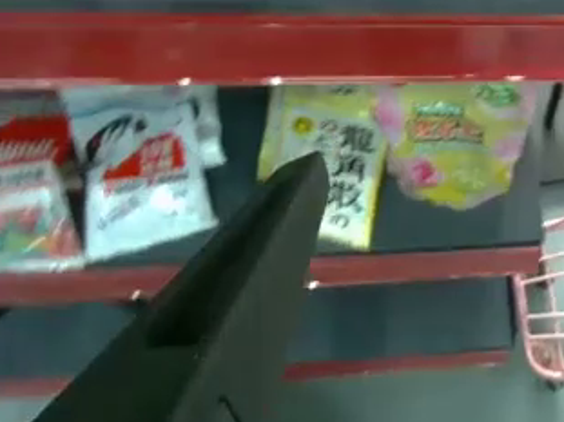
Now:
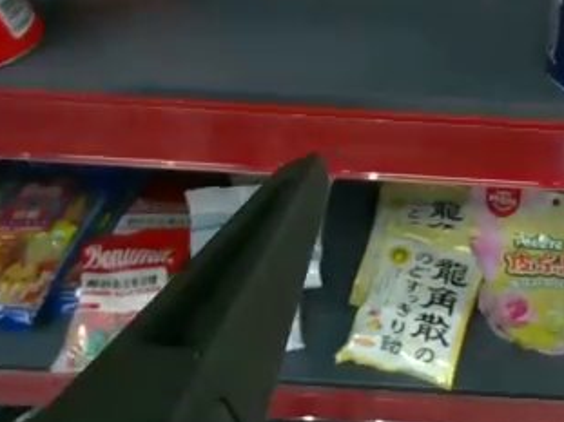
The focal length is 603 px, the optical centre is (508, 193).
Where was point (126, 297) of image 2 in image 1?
[13, 194]
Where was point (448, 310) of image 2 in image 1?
[358, 176]
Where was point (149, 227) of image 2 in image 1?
[18, 117]
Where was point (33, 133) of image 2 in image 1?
out of view
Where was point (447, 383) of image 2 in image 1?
[364, 244]
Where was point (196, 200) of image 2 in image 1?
[66, 84]
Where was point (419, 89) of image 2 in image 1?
out of view
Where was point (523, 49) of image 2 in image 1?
out of view
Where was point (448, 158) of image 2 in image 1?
[325, 58]
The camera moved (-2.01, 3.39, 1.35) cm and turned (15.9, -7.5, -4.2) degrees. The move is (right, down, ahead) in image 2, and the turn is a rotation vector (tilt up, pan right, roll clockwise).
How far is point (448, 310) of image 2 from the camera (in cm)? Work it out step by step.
In image 1: (358, 176)
Lens distortion: small
Without the rotation = (358, 176) rotated by (-15.9, 7.5, 4.2) degrees = (432, 337)
Parallax in y = 337 - 310 = 27 px
Pixels from centre = 337 - 193 = 144 px
Depth = (focal length * move down - pixels from centre * move ahead) / parallax = (603 * 3.39 - 144 * 1.35) / 27 = (2044.17 - 194.4) / 27 = 1849.77 / 27 = 68.5 cm
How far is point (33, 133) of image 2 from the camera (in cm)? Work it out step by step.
In image 1: out of view, so can't triangulate
Estimated depth ≈ 33.7 cm
